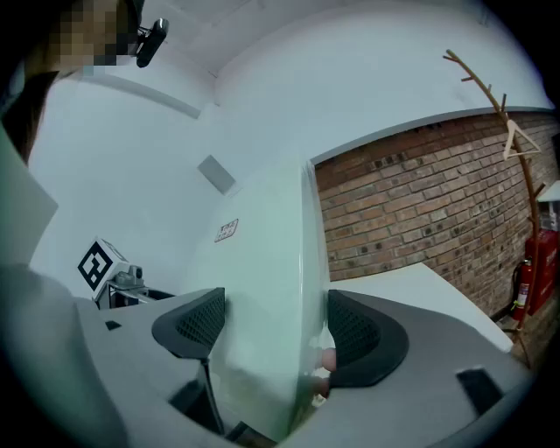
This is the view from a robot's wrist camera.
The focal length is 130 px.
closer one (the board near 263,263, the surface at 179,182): The board near 263,263
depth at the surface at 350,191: 637 mm
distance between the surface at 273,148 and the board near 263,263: 724 mm
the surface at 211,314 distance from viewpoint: 68 mm
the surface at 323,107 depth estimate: 527 mm
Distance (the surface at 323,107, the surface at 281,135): 267 mm
